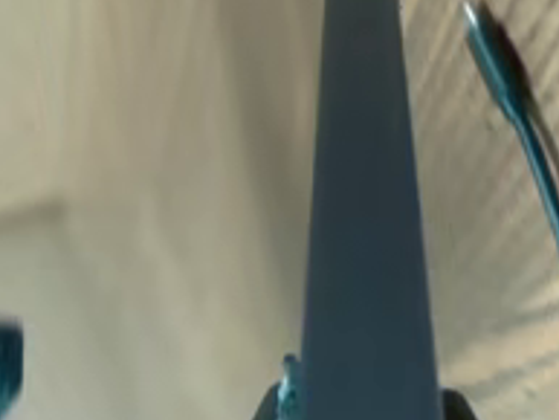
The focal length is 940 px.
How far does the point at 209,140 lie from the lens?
0.497 m

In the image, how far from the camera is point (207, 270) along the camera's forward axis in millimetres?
581

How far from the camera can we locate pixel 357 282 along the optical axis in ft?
0.259

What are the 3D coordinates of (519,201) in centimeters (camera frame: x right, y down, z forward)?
(6.7, -0.2, 25.5)

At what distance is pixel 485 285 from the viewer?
0.286 m

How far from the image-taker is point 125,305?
0.869m

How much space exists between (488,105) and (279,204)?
185 mm

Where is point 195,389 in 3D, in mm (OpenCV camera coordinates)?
(-56, 126, 706)

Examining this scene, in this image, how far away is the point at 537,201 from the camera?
24.8cm

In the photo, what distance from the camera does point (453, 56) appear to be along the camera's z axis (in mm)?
263

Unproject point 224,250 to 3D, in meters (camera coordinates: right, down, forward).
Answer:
(-0.028, 0.021, 0.535)

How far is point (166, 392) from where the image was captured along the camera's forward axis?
0.816m

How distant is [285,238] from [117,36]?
0.240 meters

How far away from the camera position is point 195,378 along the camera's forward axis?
0.696 meters
